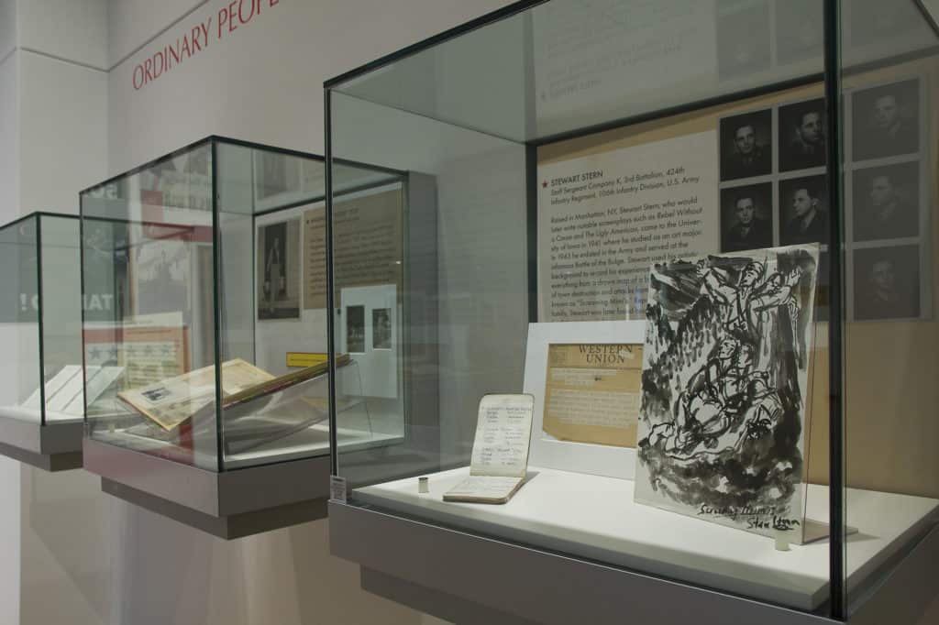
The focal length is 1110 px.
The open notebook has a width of 0.09 meters.
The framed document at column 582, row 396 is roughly 0.24 meters across.
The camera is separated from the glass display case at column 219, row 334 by 2.07 meters.
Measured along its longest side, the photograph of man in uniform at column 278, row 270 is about 0.20 meters.
